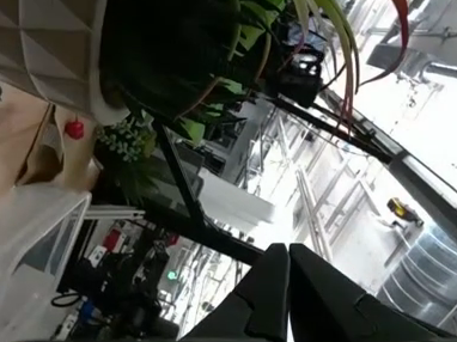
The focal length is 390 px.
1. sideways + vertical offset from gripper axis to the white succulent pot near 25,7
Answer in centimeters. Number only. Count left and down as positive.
+6.9, -6.7
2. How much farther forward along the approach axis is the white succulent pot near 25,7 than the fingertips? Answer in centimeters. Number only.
1.2
